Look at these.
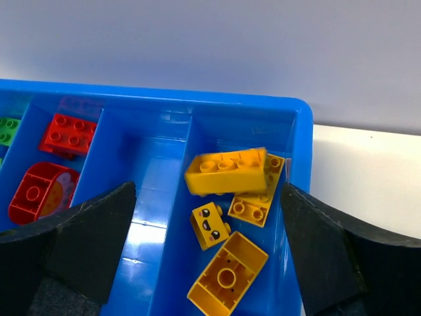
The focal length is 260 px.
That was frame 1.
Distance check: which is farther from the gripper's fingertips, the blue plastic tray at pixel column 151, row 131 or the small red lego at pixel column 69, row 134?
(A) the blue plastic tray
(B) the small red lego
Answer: B
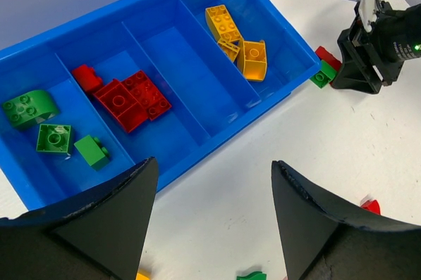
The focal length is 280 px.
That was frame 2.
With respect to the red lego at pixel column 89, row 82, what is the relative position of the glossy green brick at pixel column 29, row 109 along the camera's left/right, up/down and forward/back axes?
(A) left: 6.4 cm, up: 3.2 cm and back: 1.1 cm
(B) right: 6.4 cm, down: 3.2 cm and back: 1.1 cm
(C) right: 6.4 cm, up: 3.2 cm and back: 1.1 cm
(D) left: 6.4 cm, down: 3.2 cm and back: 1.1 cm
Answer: D
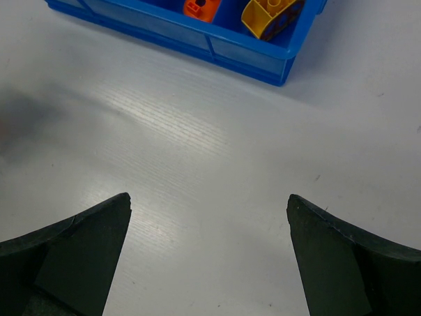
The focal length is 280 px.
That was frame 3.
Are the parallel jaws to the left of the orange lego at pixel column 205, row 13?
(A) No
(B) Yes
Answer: A
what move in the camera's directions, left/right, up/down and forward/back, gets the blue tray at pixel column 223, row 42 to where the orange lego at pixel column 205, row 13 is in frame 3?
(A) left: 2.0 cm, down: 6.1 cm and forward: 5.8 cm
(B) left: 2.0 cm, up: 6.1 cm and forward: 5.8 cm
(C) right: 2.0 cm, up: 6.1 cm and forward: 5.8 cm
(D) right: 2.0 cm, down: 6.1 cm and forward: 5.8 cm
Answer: B
